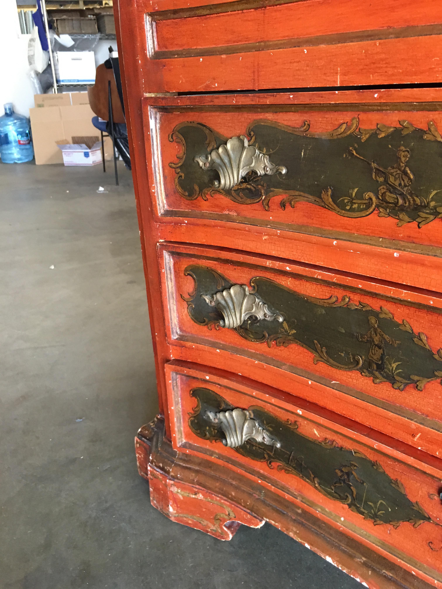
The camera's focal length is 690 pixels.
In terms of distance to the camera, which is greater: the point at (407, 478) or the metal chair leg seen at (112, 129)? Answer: the metal chair leg seen at (112, 129)
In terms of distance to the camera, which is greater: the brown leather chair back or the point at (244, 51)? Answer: the brown leather chair back
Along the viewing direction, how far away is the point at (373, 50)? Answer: 1.97 metres
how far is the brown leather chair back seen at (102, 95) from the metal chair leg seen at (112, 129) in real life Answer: 0.24 metres
